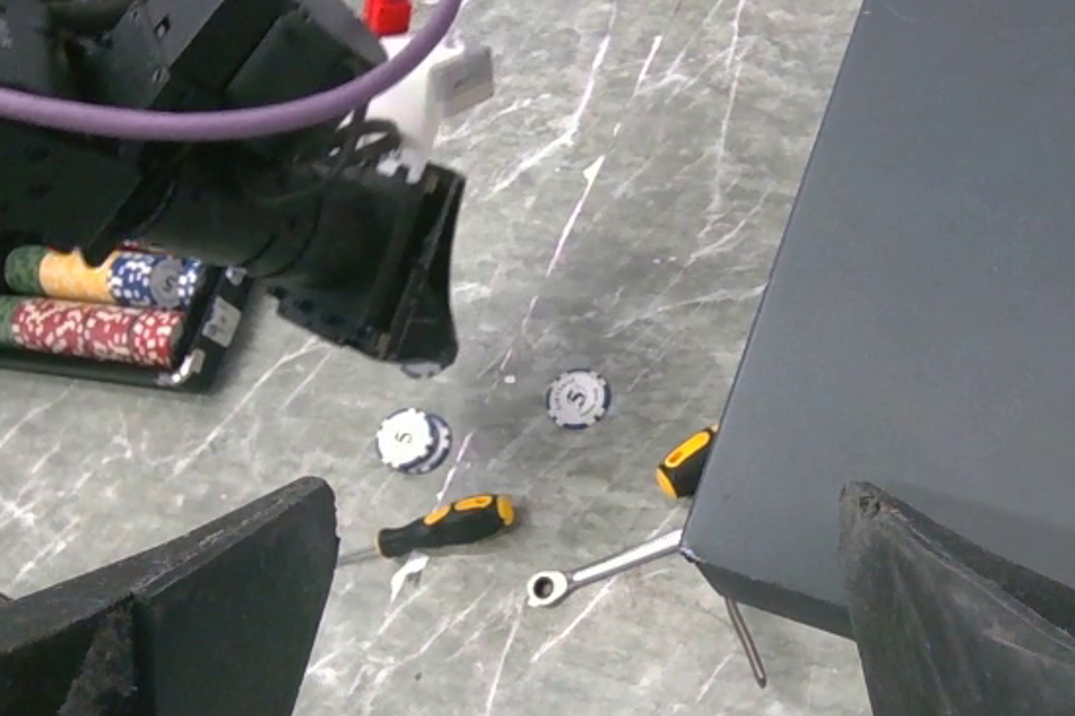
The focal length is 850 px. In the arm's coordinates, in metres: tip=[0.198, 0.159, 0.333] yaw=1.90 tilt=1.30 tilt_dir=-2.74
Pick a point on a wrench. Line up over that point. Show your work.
Wrench: at (554, 583)
Where the gripper would land: (771, 675)
Gap right in the picture ≈ -0.118 m
Gap up in the picture ≈ 0.052 m
Picture right, in the arm's axes = (cos(yaw), sin(yaw)) = (cos(1.90), sin(1.90)) = (-0.323, 0.946)
Picture up, in the arm's axes = (-sin(yaw), cos(yaw)) = (-0.946, -0.323)
Move = gap right · picture right + gap up · picture up = -0.118 · (-0.323, 0.946) + 0.052 · (-0.946, -0.323) = (-0.011, -0.128) m
Goal = tip + move = (0.198, 0.159) + (-0.011, -0.128) = (0.187, 0.031) m
Length of the move = √((-0.011)² + (-0.128)²) = 0.128 m
Lined up before moving (within 0.02 m)? 0.128 ≥ 0.02, so no
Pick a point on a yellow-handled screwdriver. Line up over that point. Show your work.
Yellow-handled screwdriver: at (467, 520)
Where the gripper would land: (771, 675)
Gap right in the picture ≈ -0.164 m
Gap up in the picture ≈ 0.086 m
Picture right, in the arm's axes = (cos(yaw), sin(yaw)) = (cos(1.90), sin(1.90)) = (-0.323, 0.946)
Picture up, in the arm's axes = (-sin(yaw), cos(yaw)) = (-0.946, -0.323)
Move = gap right · picture right + gap up · picture up = -0.164 · (-0.323, 0.946) + 0.086 · (-0.946, -0.323) = (-0.028, -0.183) m
Goal = tip + move = (0.198, 0.159) + (-0.028, -0.183) = (0.170, -0.024) m
Length of the move = √((-0.028)² + (-0.183)²) = 0.185 m
Lined up before moving (within 0.02 m)? 0.185 ≥ 0.02, so no
